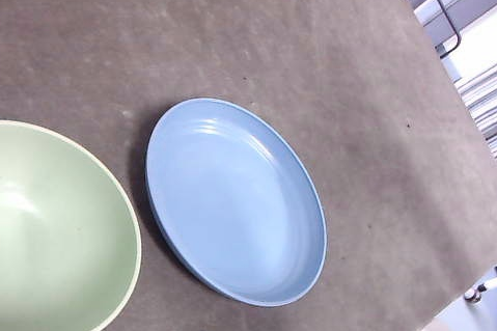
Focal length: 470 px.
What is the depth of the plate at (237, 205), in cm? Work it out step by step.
Actual size: about 19.6 cm
Edge pixels: (171, 108), (298, 298)
Size in pixels = sqrt((298 - 171)^2 + (298 - 108)^2) = 229 px
Depth = focal length * actual size / size in pixels = 470 * 19.6 / 229 = 40.2 cm
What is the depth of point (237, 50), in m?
0.542
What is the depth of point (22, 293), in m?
0.295
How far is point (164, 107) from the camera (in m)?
0.439
